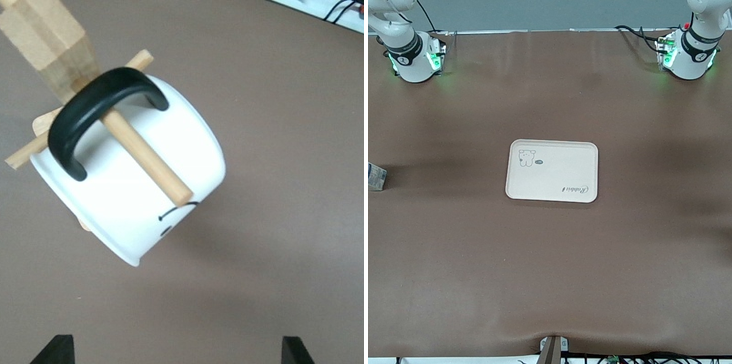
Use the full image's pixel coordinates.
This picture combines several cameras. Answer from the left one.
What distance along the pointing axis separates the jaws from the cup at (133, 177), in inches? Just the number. 1.4
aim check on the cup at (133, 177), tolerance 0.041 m No
